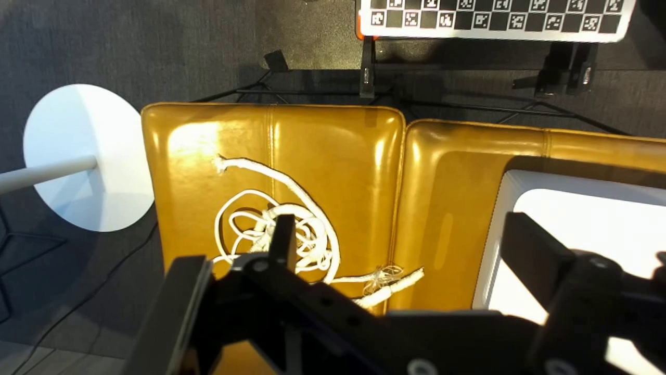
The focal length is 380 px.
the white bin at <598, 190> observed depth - 0.521 meters
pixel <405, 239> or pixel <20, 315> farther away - pixel <20, 315>
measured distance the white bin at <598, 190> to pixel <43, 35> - 1.817 meters
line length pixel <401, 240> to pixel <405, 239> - 0.007 meters
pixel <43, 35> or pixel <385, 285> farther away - pixel <43, 35>
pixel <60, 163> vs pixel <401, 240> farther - pixel <60, 163>
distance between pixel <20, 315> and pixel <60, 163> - 0.880 meters
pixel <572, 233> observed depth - 0.516 meters
